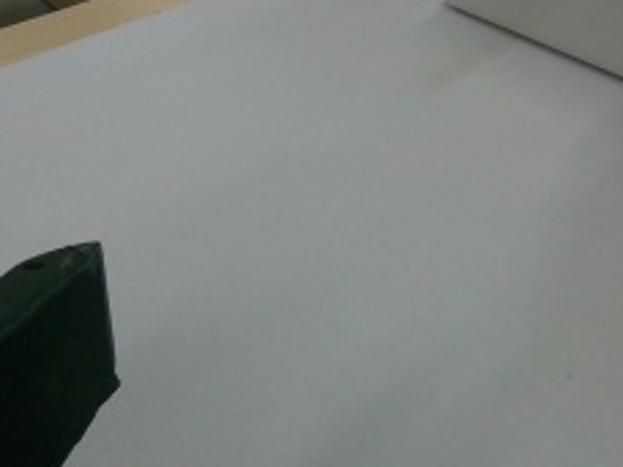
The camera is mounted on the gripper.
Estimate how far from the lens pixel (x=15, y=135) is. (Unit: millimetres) 321 millimetres
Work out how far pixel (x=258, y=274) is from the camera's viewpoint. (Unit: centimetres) 25.3 centimetres
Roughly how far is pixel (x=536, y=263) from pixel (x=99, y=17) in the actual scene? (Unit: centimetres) 37.6 centimetres
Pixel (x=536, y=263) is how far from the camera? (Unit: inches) 10.1 inches
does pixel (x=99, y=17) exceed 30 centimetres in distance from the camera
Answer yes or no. yes
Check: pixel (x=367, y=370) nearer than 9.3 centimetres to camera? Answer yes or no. no
